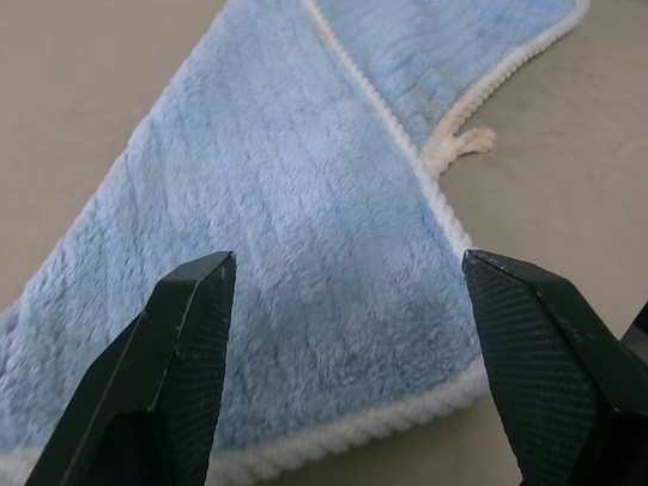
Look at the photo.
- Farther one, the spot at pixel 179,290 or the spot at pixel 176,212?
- The spot at pixel 176,212
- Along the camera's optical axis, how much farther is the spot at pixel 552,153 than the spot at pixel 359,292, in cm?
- 7.5cm
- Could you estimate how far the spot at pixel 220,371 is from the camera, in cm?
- 9.1cm
